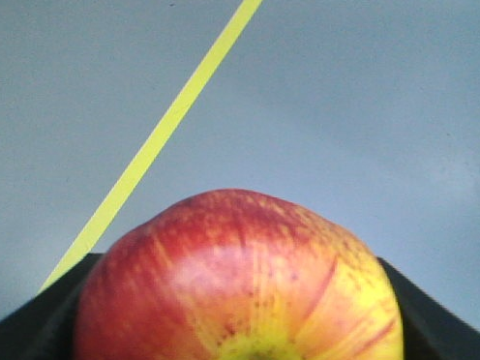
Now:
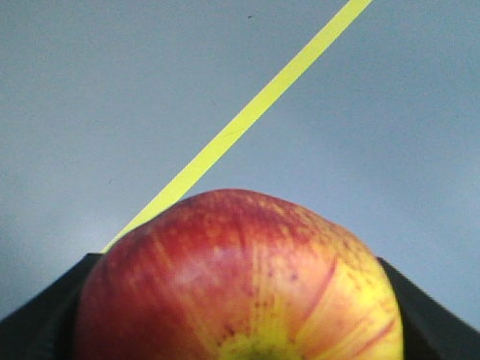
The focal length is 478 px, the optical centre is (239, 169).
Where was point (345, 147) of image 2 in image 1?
[283, 104]
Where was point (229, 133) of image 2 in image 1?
[174, 112]
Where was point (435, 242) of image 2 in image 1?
[377, 169]
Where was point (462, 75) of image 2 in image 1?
[372, 21]
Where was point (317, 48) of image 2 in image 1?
[241, 22]
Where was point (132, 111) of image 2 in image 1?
[76, 111]
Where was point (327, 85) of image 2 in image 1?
[256, 53]
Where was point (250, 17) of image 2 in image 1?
[172, 5]
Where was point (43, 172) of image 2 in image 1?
out of view
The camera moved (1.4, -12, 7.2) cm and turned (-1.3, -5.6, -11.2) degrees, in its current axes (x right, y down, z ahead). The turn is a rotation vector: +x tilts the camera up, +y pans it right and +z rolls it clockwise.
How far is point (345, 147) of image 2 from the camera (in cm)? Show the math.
In image 1: (283, 104)
Lens distortion: small
Without the rotation = (283, 104) rotated by (1.3, 5.6, 11.2) degrees = (344, 106)
Disparity in y = 106 - 147 = -41 px
Pixels from centre = 106 - 169 = -63 px
Depth = (focal length * move down - pixels from centre * move ahead) / disparity = (478 * (-12) - (-63) * 7.2) / (-41) = (-5736 - (-453.6)) / (-41) = -5282.4 / (-41) = 128.8 cm
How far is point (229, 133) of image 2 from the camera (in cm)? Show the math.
In image 1: (174, 112)
Lens distortion: small
Without the rotation = (174, 112) rotated by (1.3, 5.6, 11.2) degrees = (234, 95)
Disparity in y = 95 - 133 = -38 px
Pixels from centre = 95 - 169 = -74 px
Depth = (focal length * move down - pixels from centre * move ahead) / disparity = (478 * (-12) - (-74) * 7.2) / (-38) = (-5736 - (-532.8)) / (-38) = -5203.2 / (-38) = 136.9 cm
